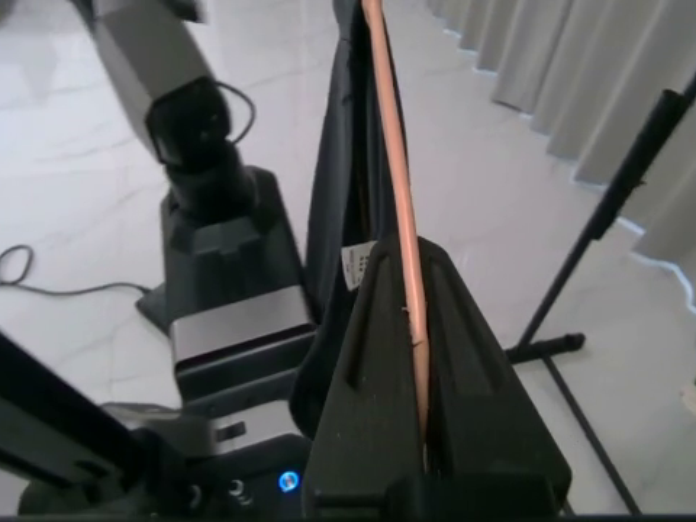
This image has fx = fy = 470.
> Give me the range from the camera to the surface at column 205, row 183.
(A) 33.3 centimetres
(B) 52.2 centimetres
B
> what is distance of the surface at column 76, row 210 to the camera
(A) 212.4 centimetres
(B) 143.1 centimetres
B
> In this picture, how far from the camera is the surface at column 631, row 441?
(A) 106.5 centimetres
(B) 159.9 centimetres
A
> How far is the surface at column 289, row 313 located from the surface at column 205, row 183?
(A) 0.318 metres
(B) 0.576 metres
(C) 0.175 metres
C
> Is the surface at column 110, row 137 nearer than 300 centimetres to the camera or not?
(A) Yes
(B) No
A
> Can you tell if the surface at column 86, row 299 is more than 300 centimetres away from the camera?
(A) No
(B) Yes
A
